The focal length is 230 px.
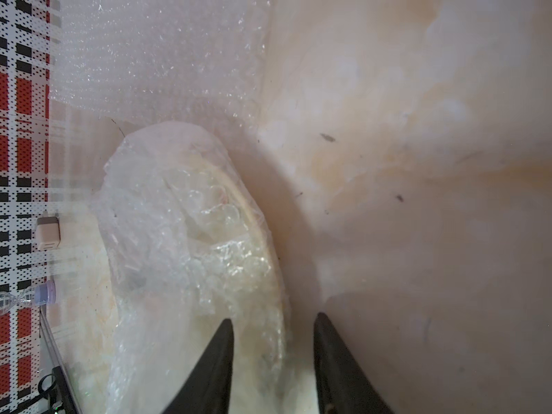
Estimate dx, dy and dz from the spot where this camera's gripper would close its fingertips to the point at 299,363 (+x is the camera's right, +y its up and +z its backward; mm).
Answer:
(13, -15, -8)

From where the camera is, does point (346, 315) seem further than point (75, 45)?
No

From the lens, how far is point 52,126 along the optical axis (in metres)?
0.416

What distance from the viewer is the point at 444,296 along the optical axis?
0.243 ft

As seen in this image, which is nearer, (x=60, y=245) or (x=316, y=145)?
(x=316, y=145)

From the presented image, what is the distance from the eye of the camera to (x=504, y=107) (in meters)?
0.065

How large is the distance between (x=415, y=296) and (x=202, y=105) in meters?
0.138

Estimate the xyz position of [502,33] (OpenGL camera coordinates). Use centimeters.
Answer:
(6.2, 4.4, -6.5)

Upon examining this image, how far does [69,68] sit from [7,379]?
683mm

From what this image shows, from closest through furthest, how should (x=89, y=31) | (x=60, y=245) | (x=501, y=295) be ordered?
(x=501, y=295) → (x=89, y=31) → (x=60, y=245)

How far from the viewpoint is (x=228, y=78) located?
0.410ft

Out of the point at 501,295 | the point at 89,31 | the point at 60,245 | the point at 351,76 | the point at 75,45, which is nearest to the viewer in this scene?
the point at 501,295

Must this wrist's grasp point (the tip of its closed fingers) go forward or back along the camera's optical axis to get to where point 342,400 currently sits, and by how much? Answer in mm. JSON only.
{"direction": "back", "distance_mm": 33}

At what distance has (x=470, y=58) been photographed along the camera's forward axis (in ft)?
0.226

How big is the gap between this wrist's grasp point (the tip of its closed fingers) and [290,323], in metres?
0.013

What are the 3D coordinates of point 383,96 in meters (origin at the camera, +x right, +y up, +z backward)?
(0.038, 0.036, -0.082)

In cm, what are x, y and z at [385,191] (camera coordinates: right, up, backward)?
(3.8, 0.5, -8.3)

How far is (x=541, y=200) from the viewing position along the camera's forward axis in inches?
2.43

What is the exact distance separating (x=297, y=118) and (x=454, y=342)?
91 mm

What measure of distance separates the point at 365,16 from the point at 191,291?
134mm

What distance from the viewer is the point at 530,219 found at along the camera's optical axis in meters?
0.063

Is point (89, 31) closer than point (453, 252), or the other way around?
point (453, 252)

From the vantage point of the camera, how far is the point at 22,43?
460mm

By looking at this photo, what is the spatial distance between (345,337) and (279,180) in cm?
6.6

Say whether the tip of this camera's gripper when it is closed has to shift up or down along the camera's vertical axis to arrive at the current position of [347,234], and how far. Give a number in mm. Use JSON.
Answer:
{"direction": "up", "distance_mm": 40}

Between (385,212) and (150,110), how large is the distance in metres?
0.181

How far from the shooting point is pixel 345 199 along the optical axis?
0.091m
